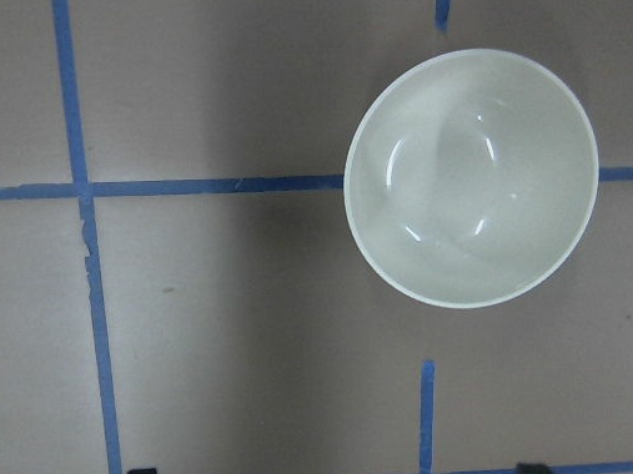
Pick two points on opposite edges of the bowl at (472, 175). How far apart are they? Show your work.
True size ~ 15.0 cm
Edge pixels: (470, 50), (470, 307)
Apparent size = 307 - 50 = 257 px
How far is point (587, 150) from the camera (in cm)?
34.0
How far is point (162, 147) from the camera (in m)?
0.39
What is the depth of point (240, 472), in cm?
44.8
